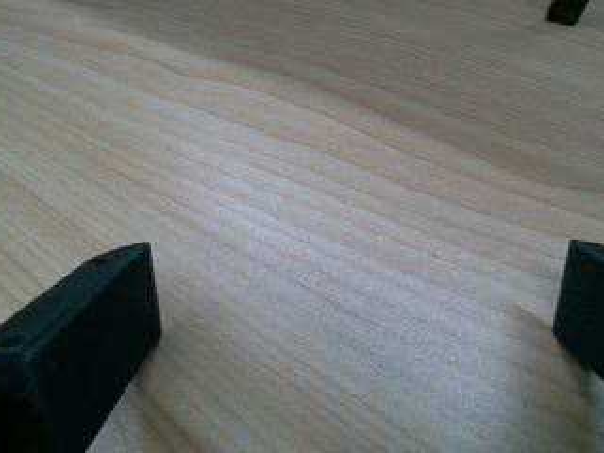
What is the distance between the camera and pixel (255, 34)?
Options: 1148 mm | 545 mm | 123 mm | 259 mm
259 mm

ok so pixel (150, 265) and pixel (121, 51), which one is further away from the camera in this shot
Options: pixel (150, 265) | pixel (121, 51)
pixel (121, 51)

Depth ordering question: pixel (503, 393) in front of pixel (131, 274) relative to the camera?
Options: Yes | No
No

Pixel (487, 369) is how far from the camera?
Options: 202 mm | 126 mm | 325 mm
126 mm

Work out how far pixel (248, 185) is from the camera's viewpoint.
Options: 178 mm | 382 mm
178 mm

